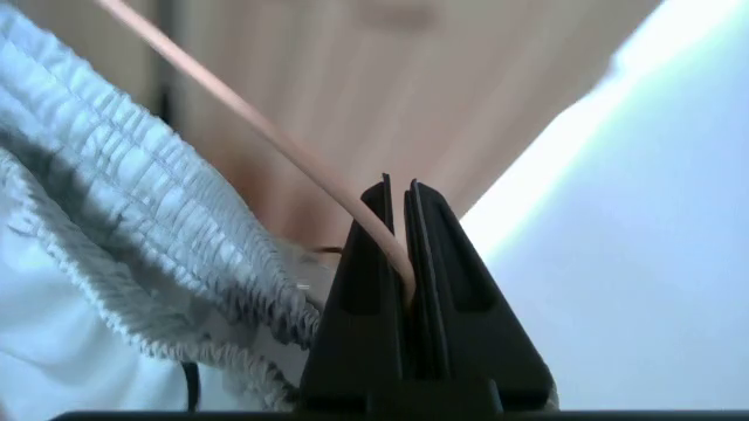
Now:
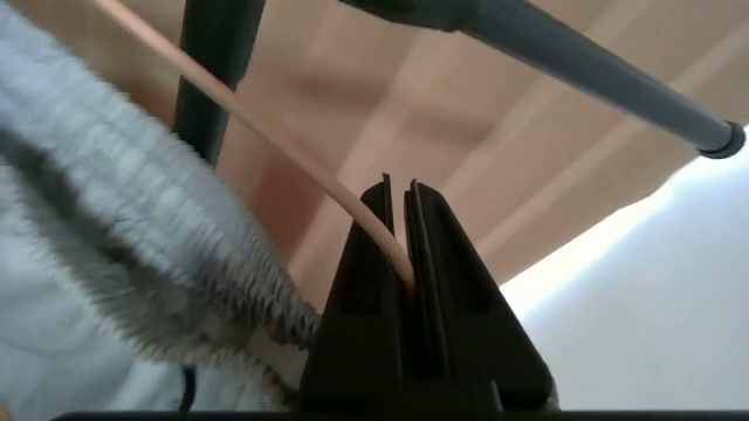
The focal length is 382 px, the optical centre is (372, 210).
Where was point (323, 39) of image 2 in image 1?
out of view
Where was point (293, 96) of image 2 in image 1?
out of view
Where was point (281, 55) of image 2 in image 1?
out of view
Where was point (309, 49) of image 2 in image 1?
out of view
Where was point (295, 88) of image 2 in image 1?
out of view
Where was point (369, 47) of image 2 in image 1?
out of view
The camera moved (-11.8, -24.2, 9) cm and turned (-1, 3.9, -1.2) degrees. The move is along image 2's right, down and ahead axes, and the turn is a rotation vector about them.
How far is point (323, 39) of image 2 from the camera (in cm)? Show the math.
Match in image 1: out of view, so can't triangulate
Depth ≈ 36.9 cm
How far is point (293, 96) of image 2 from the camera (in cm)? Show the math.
Match in image 1: out of view, so can't triangulate
Depth ≈ 42.0 cm
